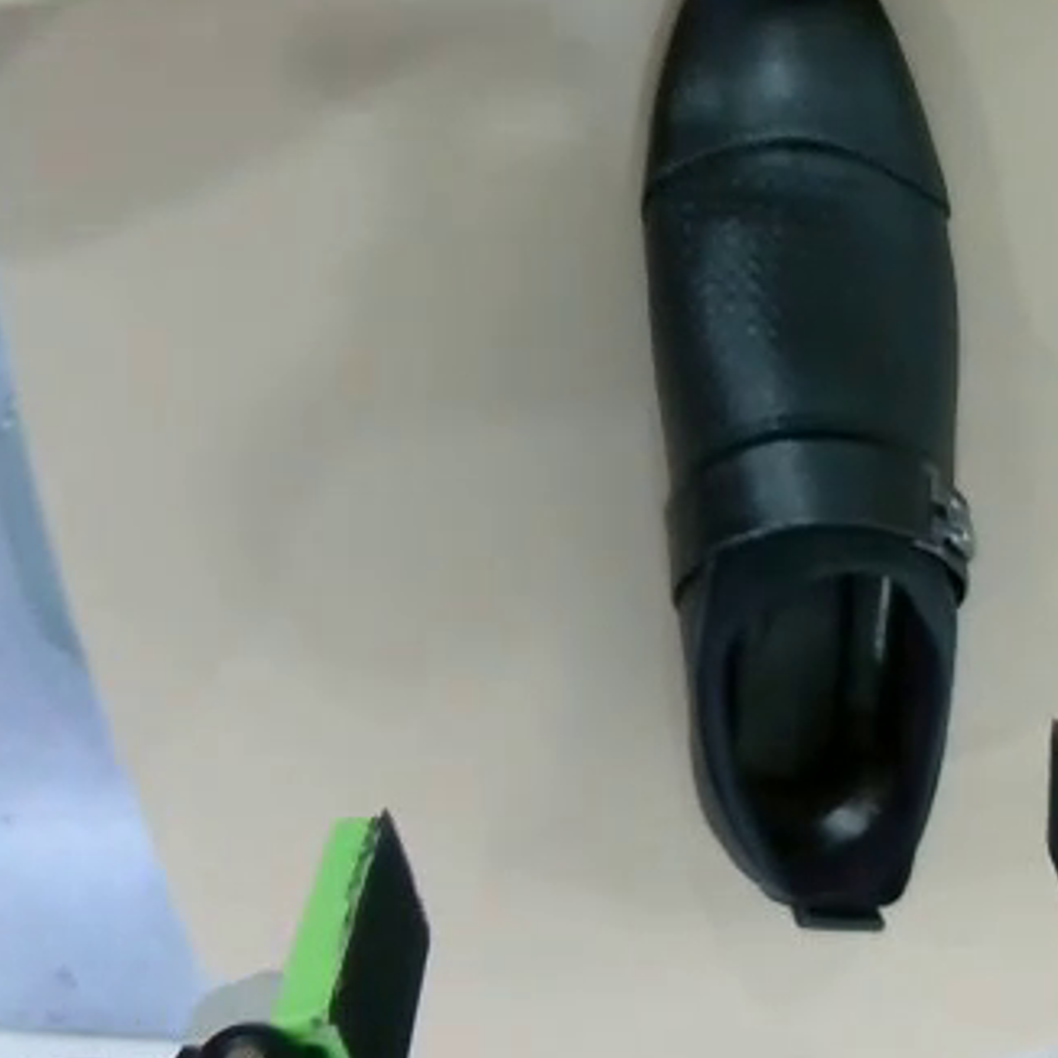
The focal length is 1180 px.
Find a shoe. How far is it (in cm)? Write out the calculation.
Pixel: (805, 333)
Opposite edges: (666, 430), (955, 410)
Size in the image = sqrt((955 - 666)^2 + (430 - 410)^2) = 290 px
True size: about 7.8 cm
Depth = focal length * true size / size in the image = 1180 * 7.8 / 290 = 31.7 cm
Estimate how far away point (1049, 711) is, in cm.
40.4
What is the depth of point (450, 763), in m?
0.393
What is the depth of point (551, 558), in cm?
37.3
